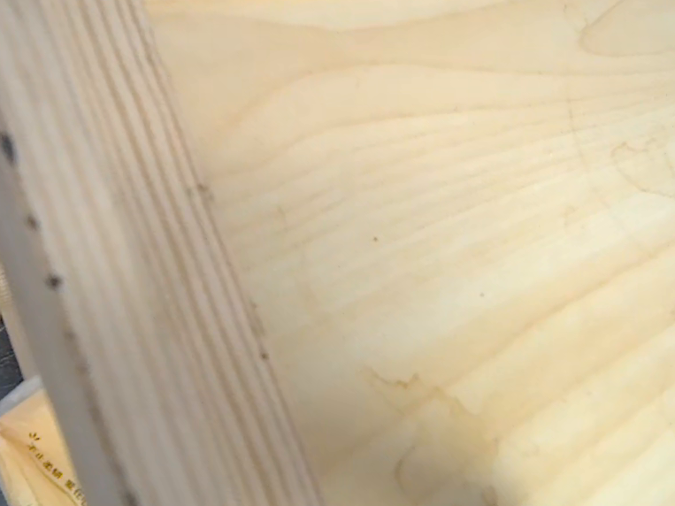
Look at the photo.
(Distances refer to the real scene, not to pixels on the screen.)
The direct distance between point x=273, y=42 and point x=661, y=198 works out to 10 centimetres.
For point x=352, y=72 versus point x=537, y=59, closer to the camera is point x=352, y=72.
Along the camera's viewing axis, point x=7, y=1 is 7 centimetres out.
